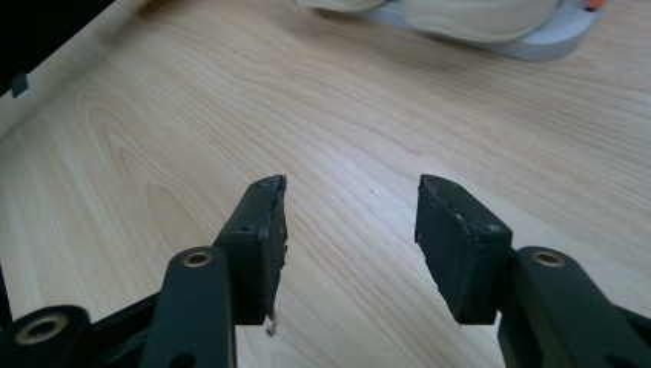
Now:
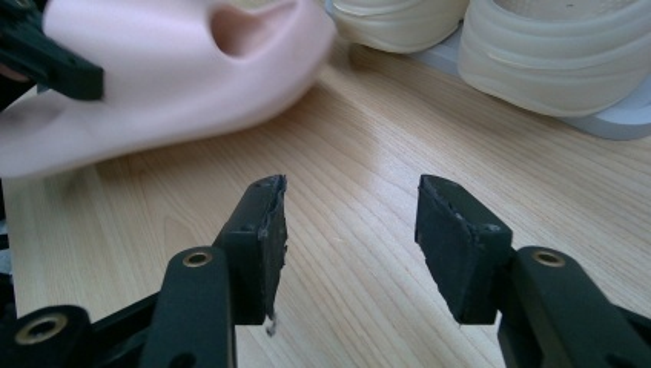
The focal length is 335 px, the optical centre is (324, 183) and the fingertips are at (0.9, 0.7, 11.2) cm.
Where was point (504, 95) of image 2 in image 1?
[444, 29]
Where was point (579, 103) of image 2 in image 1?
[510, 25]
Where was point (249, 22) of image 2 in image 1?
out of view
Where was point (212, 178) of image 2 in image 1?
[190, 145]
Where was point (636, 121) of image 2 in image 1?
[556, 40]
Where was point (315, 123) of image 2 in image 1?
[282, 84]
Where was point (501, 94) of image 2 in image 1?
[441, 28]
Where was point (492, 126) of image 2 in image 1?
[438, 65]
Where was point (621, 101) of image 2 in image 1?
[543, 26]
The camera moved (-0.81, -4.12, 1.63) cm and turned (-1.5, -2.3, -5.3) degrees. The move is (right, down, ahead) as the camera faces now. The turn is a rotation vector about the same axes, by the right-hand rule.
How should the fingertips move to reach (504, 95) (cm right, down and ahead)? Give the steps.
Match in image 1: (444, 29)
Lens distortion: small
Without the rotation = (444, 29) rotated by (1.5, 2.3, 5.3) degrees = (476, 28)
Disparity in y = 28 − 95 = -67 px
Pixels from centre = 28 − 183 = -155 px
Depth = (focal length × move down − pixels from centre × move ahead) / disparity = (335 × (-4.12) − (-155) × 1.63) / (-67) = (-1380.2 − (-252.65)) / (-67) = -1127.55 / (-67) = 16.8 cm
Right of the camera = (x − centre x) × depth / focal length = (504 − 324) × 16.8 / 335 = 9.0 cm
Down from the camera = (y − centre y) × depth / focal length = (95 − 183) × 16.8 / 335 = -4.4 cm
Offset = (right, down, depth) − fingertips = (9.0, -4.4, 16.8) − (0.9, 0.7, 11.2) = (8.1, -5.1, 5.6) cm
If I closed now, would that point be between the fingertips? no
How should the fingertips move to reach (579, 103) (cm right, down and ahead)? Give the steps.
Match in image 1: (510, 25)
Lens distortion: small
Without the rotation = (510, 25) rotated by (1.5, 2.3, 5.3) degrees = (545, 29)
Disparity in y = 29 − 103 = -74 px
Pixels from centre = 29 − 183 = -154 px
Depth = (focal length × move down − pixels from centre × move ahead) / disparity = (335 × (-4.12) − (-154) × 1.63) / (-74) = (-1380.2 − (-251.02)) / (-74) = -1129.18 / (-74) = 15.3 cm
Right of the camera ≈ 11.8 cm
Down from the camera ≈ -3.7 cm
Offset = (right, down, depth) − fingertips = (11.8, -3.7, 15.3) − (0.9, 0.7, 11.2) = (10.9, -4.4, 4.1) cm
If I closed now, would that point be between the fingertips? no
